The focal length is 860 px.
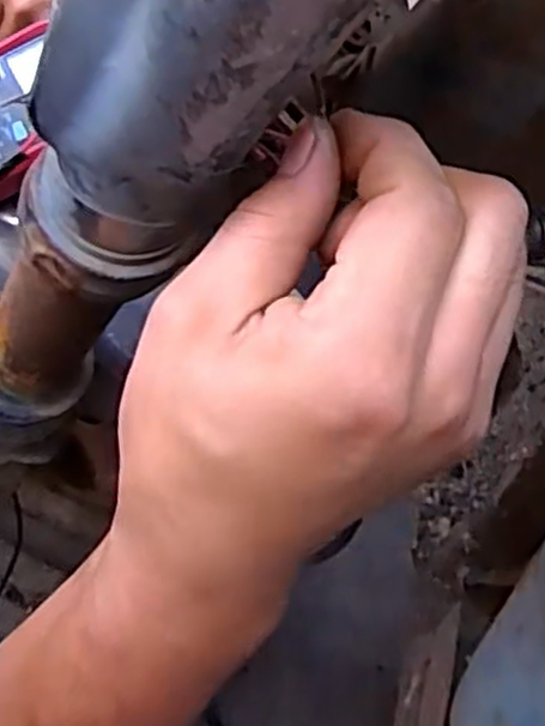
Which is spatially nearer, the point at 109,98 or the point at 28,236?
the point at 109,98

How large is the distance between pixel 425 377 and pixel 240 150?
7.3 cm

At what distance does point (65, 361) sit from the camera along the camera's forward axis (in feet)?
1.148

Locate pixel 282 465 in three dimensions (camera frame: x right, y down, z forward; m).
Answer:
(0.002, 0.022, 0.198)

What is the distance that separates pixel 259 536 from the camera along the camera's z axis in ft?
0.706

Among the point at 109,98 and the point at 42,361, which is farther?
the point at 42,361

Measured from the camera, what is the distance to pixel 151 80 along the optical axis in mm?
186

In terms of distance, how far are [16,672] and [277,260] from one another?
15.4cm

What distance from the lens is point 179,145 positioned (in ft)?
0.670

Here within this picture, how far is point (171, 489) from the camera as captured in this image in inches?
8.52

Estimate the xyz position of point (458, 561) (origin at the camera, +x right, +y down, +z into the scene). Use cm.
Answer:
(12.0, 12.6, 58.7)

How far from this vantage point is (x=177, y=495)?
216 millimetres

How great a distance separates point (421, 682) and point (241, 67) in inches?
19.03

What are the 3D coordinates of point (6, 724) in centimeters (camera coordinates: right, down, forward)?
(-8.0, 10.6, 27.1)

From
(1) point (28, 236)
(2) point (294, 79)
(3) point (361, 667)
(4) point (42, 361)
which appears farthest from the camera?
(3) point (361, 667)

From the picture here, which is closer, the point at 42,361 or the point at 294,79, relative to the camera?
the point at 294,79

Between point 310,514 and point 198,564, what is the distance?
3.2 centimetres

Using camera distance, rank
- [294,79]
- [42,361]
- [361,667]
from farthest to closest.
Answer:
1. [361,667]
2. [42,361]
3. [294,79]

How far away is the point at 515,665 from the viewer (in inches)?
14.81

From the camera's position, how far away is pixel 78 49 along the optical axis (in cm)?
19.5

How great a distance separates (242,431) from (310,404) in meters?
0.019

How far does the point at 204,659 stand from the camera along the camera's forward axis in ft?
0.819

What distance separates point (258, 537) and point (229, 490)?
16mm
